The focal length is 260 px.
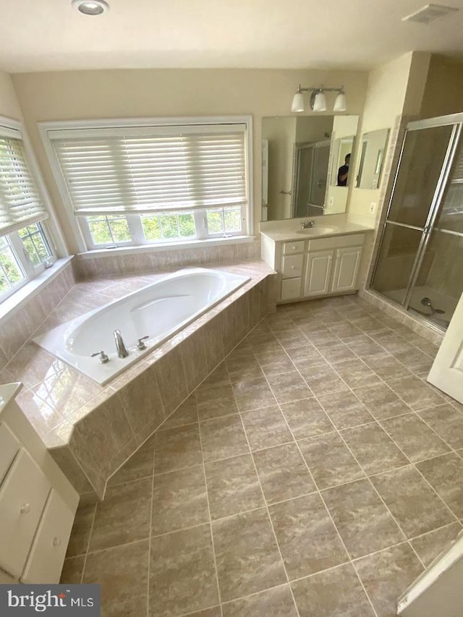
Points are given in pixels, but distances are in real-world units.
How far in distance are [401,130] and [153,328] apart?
9.44ft

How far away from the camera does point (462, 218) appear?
234 cm

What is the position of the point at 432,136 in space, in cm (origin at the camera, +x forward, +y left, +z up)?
(229, -178, 152)

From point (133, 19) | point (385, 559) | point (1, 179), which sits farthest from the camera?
point (1, 179)

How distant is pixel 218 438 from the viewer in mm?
1595

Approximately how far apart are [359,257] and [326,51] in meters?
1.77

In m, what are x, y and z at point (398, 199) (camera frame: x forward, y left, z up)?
(2.59, -1.67, 1.09)

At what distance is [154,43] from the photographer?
166 centimetres

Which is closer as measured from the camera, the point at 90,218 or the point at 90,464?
the point at 90,464

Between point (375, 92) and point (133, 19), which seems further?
point (375, 92)

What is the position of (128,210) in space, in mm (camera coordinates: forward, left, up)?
(2535, 1008, 955)

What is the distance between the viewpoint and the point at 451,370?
1.74 metres

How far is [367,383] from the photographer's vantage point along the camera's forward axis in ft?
6.30

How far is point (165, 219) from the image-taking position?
2.71 m

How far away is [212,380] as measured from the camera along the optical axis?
6.64ft

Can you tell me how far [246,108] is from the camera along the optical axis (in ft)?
7.82

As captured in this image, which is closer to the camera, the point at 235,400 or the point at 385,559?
the point at 385,559

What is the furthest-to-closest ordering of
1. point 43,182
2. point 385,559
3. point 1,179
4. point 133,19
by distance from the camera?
1. point 43,182
2. point 1,179
3. point 133,19
4. point 385,559

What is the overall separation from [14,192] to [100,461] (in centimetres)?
200

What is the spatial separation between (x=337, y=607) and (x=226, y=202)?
287cm

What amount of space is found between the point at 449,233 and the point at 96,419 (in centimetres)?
300

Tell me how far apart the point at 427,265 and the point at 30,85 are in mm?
3845

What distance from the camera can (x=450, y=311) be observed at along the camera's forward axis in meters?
2.52
